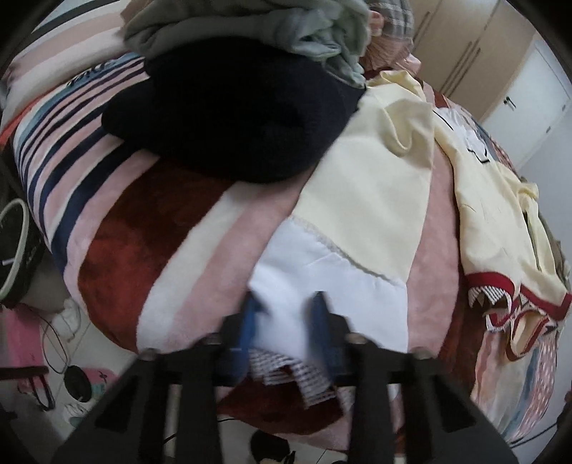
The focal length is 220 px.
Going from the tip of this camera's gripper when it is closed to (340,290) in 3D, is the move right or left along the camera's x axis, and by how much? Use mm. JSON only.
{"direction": "right", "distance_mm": 31}

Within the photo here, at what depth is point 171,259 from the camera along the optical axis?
111mm

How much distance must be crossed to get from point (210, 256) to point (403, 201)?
0.154 metres

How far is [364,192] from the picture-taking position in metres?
0.157

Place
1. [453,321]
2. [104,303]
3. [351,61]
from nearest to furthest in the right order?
[104,303], [453,321], [351,61]

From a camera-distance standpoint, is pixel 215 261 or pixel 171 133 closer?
pixel 215 261

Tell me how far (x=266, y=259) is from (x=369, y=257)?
65 mm

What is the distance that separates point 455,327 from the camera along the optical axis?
0.416 ft

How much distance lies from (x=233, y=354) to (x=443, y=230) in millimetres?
201

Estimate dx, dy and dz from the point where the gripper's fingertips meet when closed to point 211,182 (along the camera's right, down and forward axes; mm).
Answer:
(-48, -74, 8)

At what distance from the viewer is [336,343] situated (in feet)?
0.247

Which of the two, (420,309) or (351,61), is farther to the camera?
(351,61)

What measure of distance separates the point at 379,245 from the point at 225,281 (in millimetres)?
101

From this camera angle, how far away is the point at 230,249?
11.9 cm

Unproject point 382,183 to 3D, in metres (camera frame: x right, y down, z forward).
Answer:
(0.083, -0.048, 0.167)

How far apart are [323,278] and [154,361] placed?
0.092 meters

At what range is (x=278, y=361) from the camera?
94 mm

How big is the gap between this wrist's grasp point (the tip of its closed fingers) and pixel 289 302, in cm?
2.4

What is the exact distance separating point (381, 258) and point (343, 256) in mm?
29

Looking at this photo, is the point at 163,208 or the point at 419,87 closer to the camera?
the point at 163,208

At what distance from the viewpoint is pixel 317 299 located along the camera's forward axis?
10.6 centimetres

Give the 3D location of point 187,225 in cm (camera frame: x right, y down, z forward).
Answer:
(-5.7, -1.0, 12.2)

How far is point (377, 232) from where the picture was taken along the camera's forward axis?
0.143 metres

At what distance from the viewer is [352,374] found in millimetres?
61

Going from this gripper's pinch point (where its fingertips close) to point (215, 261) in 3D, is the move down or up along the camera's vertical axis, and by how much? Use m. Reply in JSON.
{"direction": "up", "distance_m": 0.024}

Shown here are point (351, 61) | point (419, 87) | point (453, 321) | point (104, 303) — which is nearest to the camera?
point (104, 303)

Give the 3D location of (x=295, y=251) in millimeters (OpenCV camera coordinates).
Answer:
(6, 5, 122)
